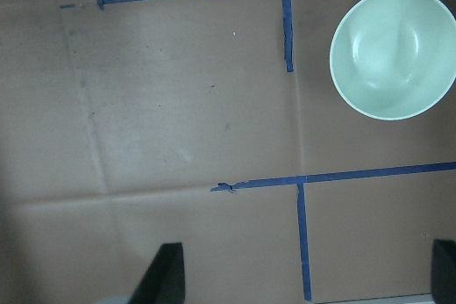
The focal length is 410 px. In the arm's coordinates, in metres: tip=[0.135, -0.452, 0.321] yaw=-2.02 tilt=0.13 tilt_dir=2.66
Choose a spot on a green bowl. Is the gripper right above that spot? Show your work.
Green bowl: pixel (397, 44)
Spot straight below the gripper: (287, 92)
Error right in the image: about 0.126 m
Error up in the image: about 0.055 m
Image right, in the arm's axes = (cos(yaw), sin(yaw)) = (cos(-2.02), sin(-2.02)) = (-0.434, -0.901)
Image up, in the arm's axes = (-sin(yaw), cos(yaw)) = (0.901, -0.434)
Move = error right * image right + error up * image up = 0.126 * (-0.434, -0.901) + 0.055 * (0.901, -0.434) = (-0.005, -0.137) m
New position = tip + move = (0.135, -0.452) + (-0.005, -0.137) = (0.130, -0.589) m
Distance to move = sqrt((-0.005)^2 + (-0.137)^2) = 0.137 m
Lined up (within 0.02 m)? 0.137 >= 0.02, so no
